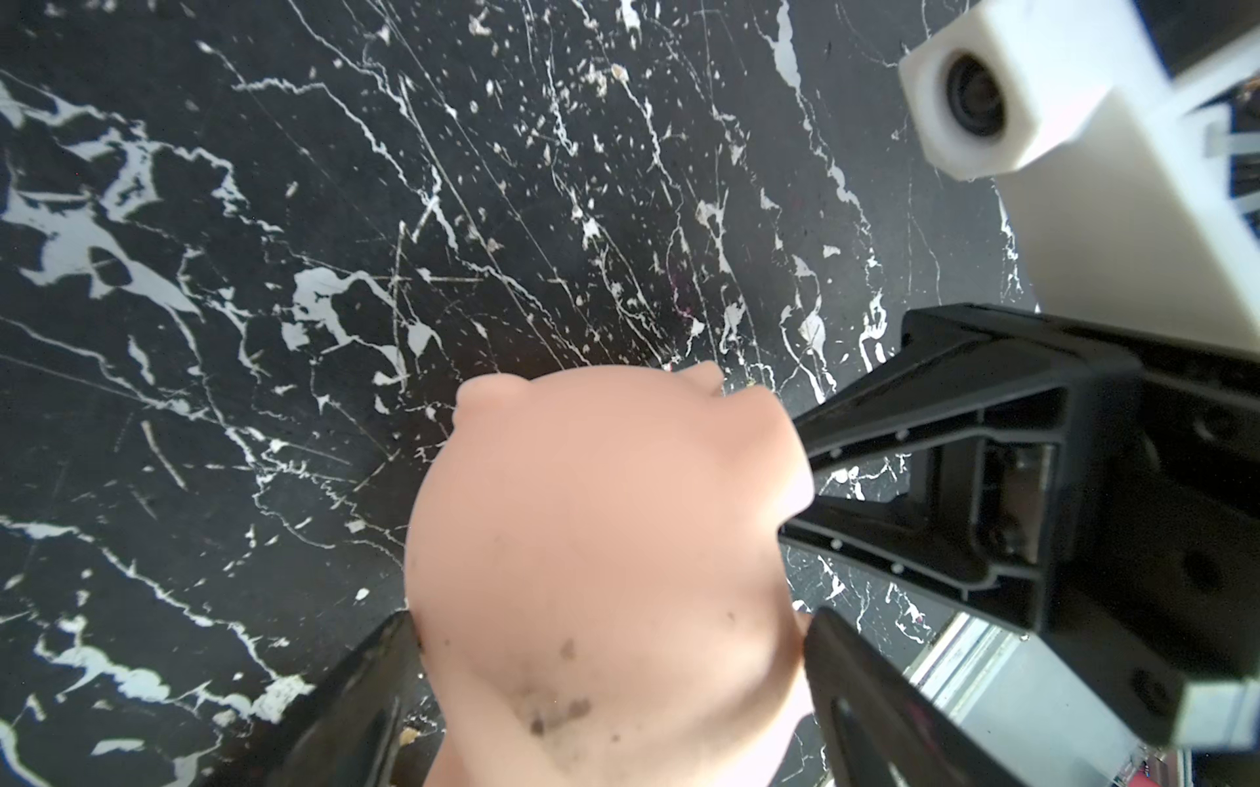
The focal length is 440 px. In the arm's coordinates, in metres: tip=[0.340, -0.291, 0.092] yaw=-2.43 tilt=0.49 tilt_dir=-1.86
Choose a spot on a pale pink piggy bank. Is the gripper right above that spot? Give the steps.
Pale pink piggy bank: pixel (601, 532)
Spot straight below the gripper: (616, 634)
Gap right in the picture ≈ -0.005 m
Gap up in the picture ≈ 0.027 m
Picture right, in the arm's axes = (cos(yaw), sin(yaw)) = (cos(-2.43), sin(-2.43)) = (-0.757, -0.653)
Picture up, in the arm's axes = (-sin(yaw), cos(yaw)) = (0.653, -0.757)
Move = gap right * picture right + gap up * picture up = -0.005 * (-0.757, -0.653) + 0.027 * (0.653, -0.757) = (0.021, -0.017) m
Target = tip + move = (0.340, -0.291) + (0.021, -0.017) = (0.361, -0.308) m
Distance to move = sqrt(0.021^2 + (-0.017)^2) = 0.027 m
Lined up (within 0.02 m)? 0.027 >= 0.02, so no
